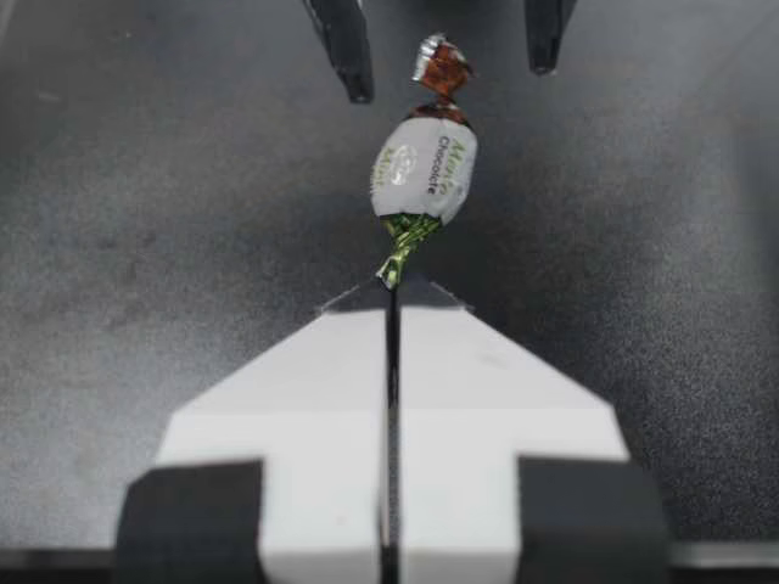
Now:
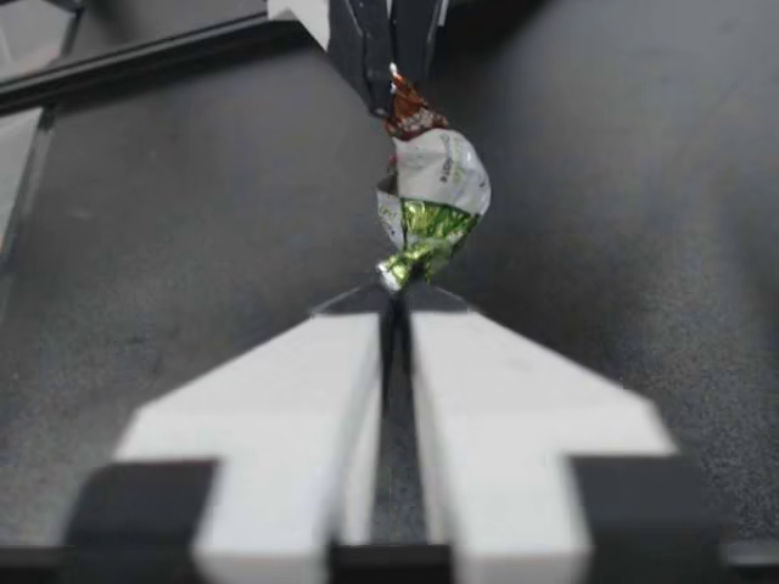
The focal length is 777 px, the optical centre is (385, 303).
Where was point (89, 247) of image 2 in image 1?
[55, 134]
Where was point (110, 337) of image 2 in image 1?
[78, 238]
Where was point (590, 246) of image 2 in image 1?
[599, 185]
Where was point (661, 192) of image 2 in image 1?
[678, 133]
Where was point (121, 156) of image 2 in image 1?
[91, 31]
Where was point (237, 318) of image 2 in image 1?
[218, 229]
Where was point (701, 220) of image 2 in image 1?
[717, 168]
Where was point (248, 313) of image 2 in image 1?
[230, 225]
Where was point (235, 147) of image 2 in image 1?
[220, 35]
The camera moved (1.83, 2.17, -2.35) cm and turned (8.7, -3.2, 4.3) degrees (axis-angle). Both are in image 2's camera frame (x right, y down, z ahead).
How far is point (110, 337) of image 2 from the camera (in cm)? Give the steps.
In image 1: (78, 238)
Lens distortion: small
Without the rotation = (78, 238) rotated by (-8.7, 3.2, -4.3) degrees = (127, 377)
Disparity in y = 377 - 337 = 40 px
Pixels from centre = 377 - 303 = 74 px
Depth = (focal length * move down - pixels from centre * move ahead) / disparity = (777 * 2.17 - 74 * (-2.35)) / 40 = (1686.09 - (-173.9)) / 40 = 1859.99 / 40 = 46.5 cm
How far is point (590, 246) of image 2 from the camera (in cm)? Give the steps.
In image 1: (599, 185)
Lens distortion: small
Without the rotation = (599, 185) rotated by (-8.7, 3.2, -4.3) degrees = (638, 285)
Disparity in x = 638 - 590 = 48 px
Pixels from centre = 638 - 385 = 253 px
Depth = (focal length * move right - pixels from centre * move ahead) / disparity = (777 * 1.83 - 253 * (-2.35)) / 48 = (1421.91 - (-594.55)) / 48 = 2016.46 / 48 = 42.0 cm
